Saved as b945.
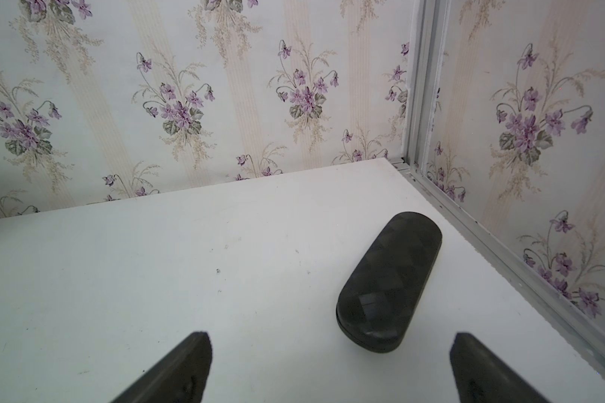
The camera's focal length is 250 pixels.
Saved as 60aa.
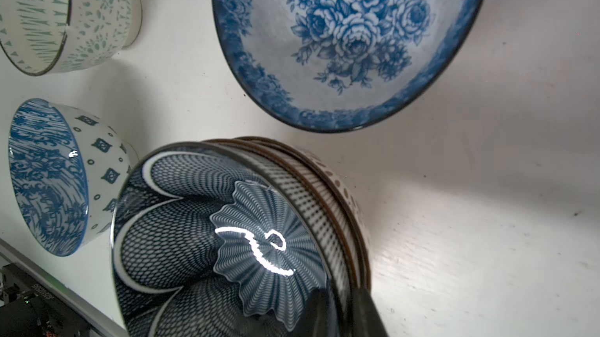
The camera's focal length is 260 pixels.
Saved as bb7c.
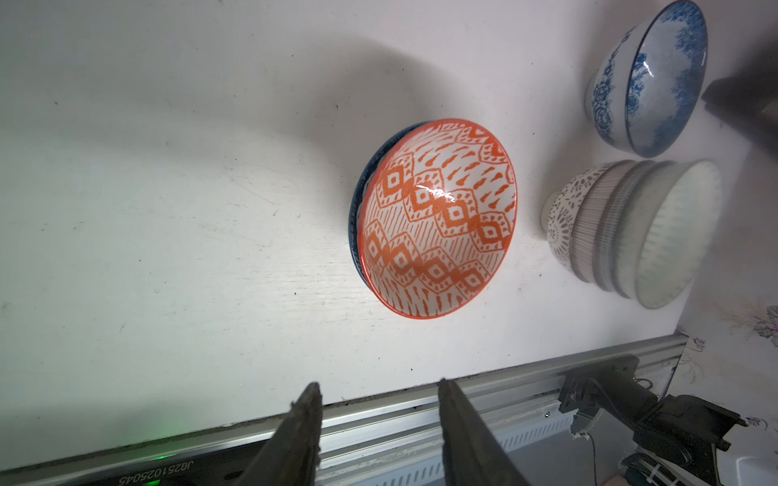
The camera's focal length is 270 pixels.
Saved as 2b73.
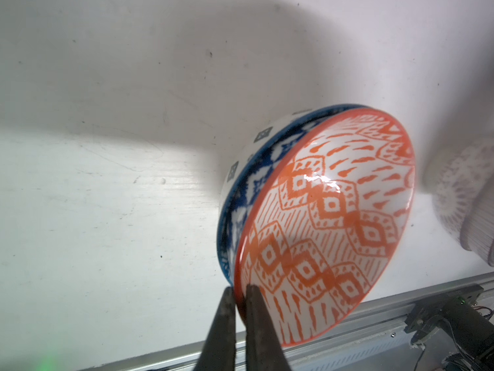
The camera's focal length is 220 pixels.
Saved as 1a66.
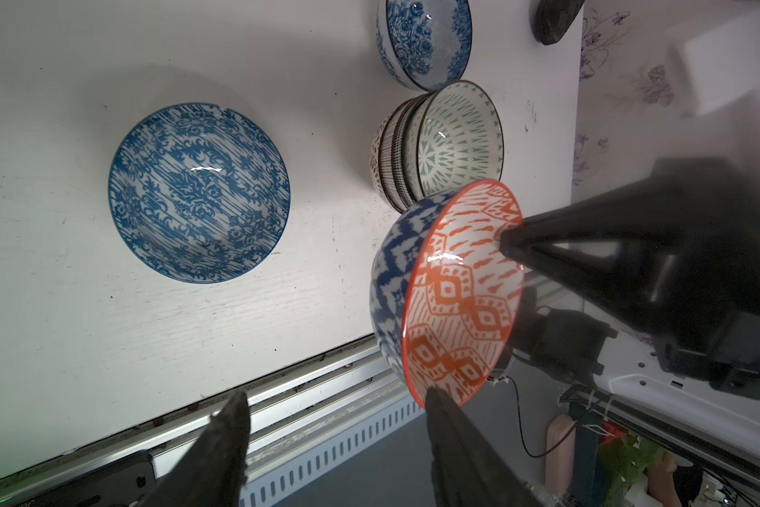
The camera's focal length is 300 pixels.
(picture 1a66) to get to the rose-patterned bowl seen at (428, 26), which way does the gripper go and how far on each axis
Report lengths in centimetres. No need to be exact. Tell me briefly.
Roughly 10 centimeters right, 13 centimeters up and 34 centimeters forward.
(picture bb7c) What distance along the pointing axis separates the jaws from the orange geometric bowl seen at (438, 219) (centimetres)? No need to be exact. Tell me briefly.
Looks like 14 centimeters.
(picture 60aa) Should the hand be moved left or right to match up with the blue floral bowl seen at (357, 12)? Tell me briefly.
right
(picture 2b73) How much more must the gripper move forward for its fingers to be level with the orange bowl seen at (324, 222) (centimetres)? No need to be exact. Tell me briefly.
Approx. 6 centimeters.
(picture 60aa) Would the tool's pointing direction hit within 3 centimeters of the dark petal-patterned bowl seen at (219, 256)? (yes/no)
no
